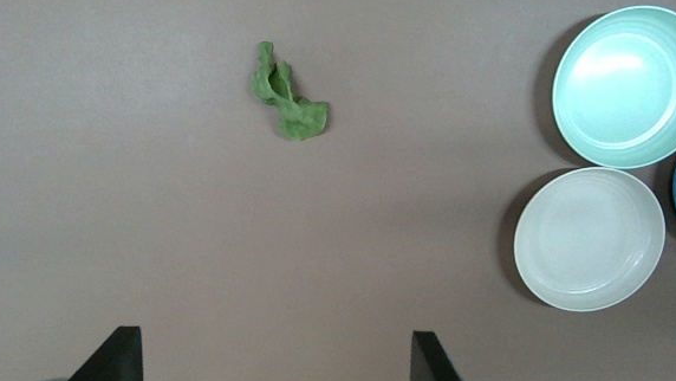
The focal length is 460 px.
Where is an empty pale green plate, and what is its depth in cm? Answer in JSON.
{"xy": [621, 85], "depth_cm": 57.9}
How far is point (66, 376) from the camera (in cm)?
66.0
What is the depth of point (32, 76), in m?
0.587
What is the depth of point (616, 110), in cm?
58.4
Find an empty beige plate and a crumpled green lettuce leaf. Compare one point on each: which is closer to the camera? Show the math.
Empty beige plate: at (589, 238), depth: about 61.4 cm
Crumpled green lettuce leaf: at (288, 104), depth: about 54.9 cm
Comparison: 54.9 < 61.4
Answer: crumpled green lettuce leaf
